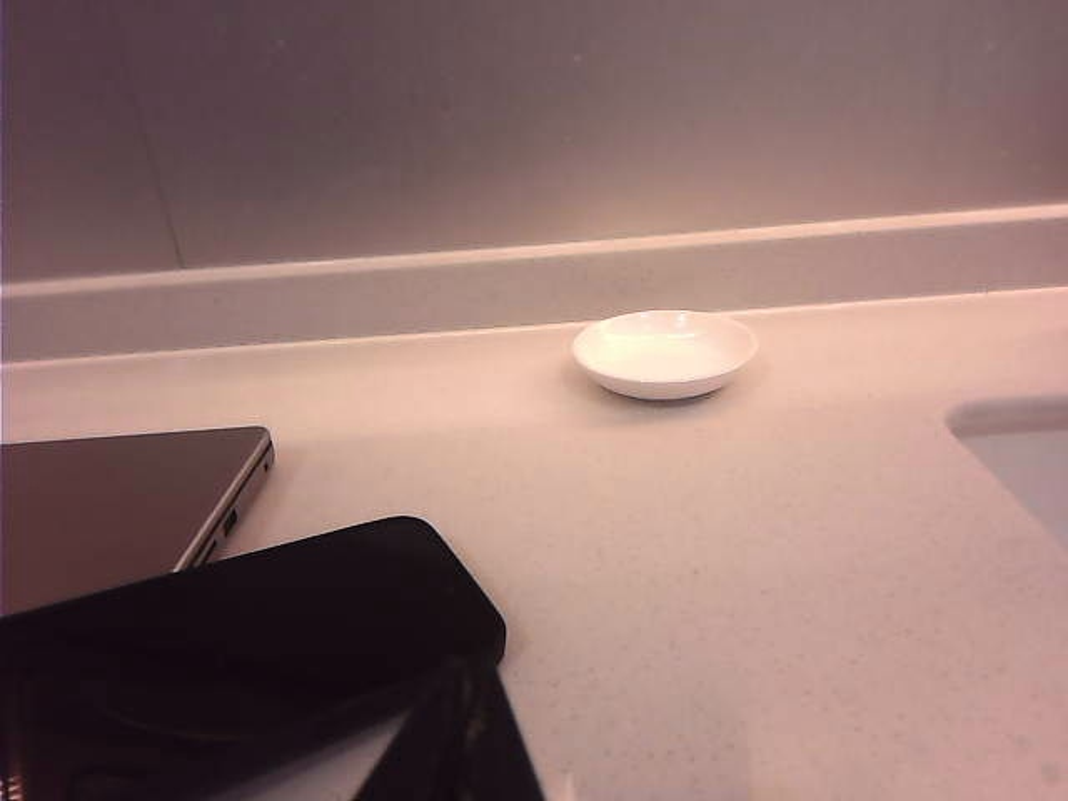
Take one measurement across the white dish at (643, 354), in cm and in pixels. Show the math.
True size ~ 9.8 cm
Edge pixels: (574, 355), (753, 355)
Size in the image = 753 - 574 = 179 px
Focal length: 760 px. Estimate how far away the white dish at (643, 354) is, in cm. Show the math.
Distance = focal length * true size / size in the image = 760 * 9.8 / 179 = 41.6 cm
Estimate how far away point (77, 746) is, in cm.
20.3
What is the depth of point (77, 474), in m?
0.339
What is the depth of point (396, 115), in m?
0.476
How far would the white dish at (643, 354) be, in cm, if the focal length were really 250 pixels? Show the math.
Distance = focal length * true size / size in the image = 250 * 9.8 / 179 = 13.7 cm
